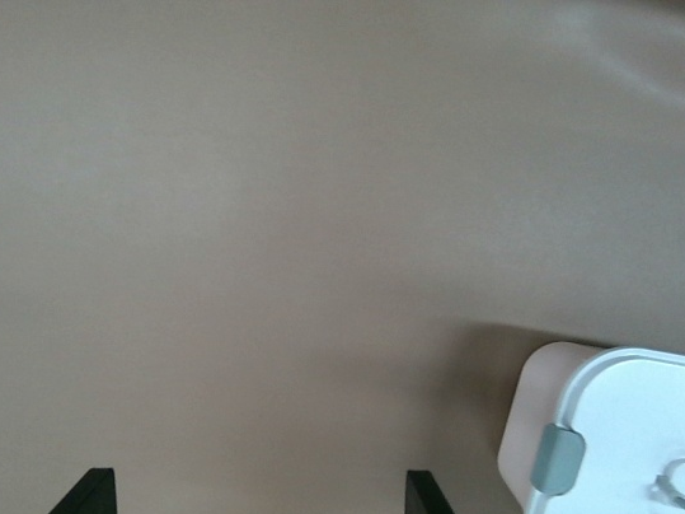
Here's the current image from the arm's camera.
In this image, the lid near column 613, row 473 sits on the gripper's right.
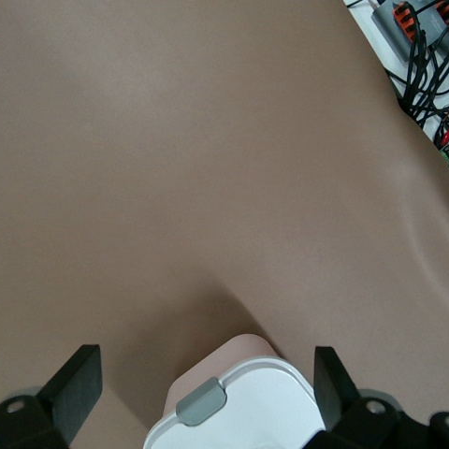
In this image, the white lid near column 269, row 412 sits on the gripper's right.
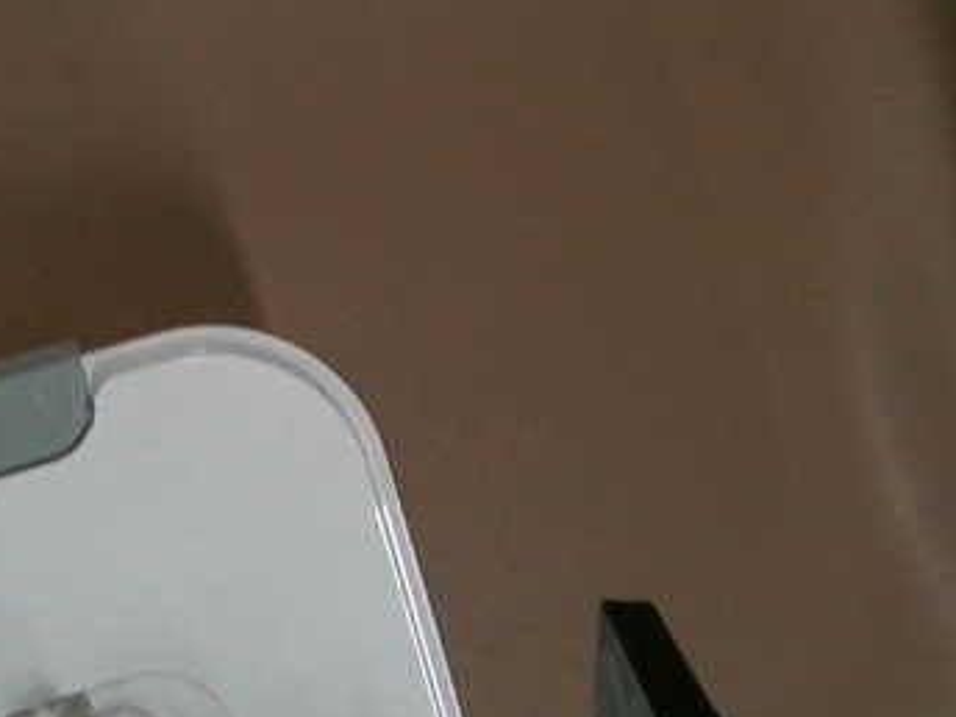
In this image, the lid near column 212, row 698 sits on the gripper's left.
